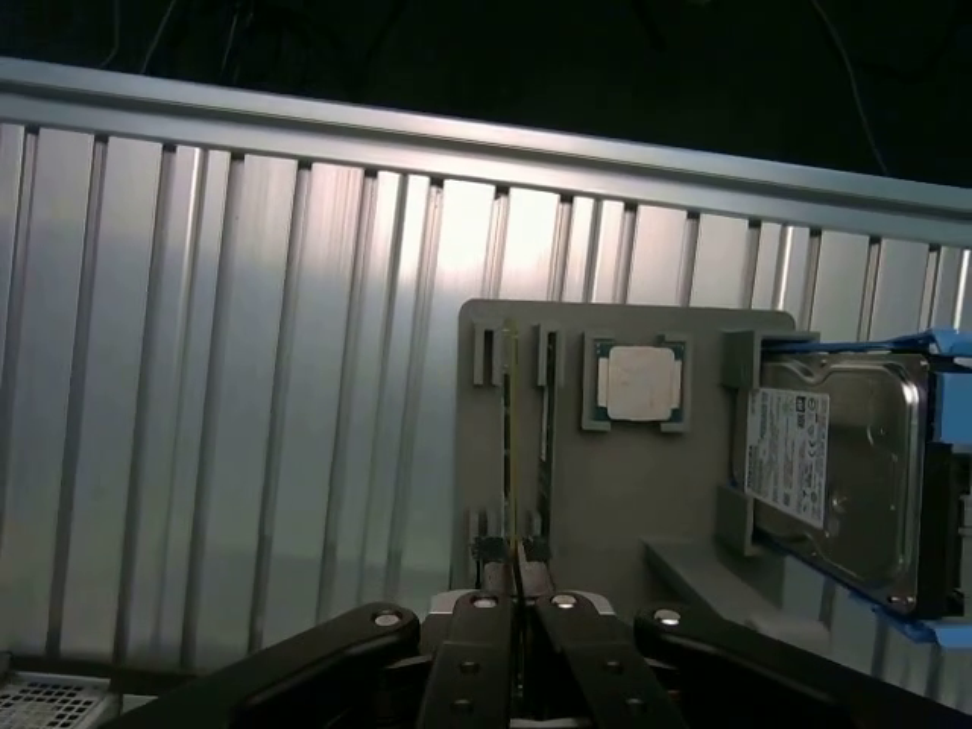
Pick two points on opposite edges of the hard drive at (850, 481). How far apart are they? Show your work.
True span ≈ 10.1 cm
Endpoints: (850, 353), (850, 586)
Span in pixels = 586 - 353 = 233 px
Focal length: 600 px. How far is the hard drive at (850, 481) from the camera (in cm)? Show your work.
Depth = focal length * true span / span in pixels = 600 * 10.1 / 233 = 26.0 cm
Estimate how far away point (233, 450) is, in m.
0.357
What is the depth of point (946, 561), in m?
0.220
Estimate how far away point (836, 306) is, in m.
0.376
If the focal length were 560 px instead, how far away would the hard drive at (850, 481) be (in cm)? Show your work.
Depth = focal length * true span / span in pixels = 560 * 10.1 / 233 = 24.3 cm
